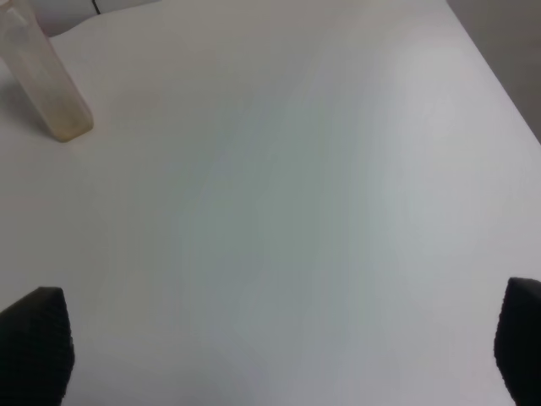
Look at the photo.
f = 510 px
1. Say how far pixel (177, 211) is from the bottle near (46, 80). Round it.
18 cm
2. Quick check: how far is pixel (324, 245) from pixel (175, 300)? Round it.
13 cm
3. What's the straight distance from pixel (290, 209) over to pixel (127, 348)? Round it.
17 cm
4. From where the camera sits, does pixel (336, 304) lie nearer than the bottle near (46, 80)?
yes
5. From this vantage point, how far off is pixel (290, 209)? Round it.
45 cm
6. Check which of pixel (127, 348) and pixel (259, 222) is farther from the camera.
pixel (259, 222)
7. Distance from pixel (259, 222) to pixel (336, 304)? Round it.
10 cm
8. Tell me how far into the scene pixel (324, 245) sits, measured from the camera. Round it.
42 cm
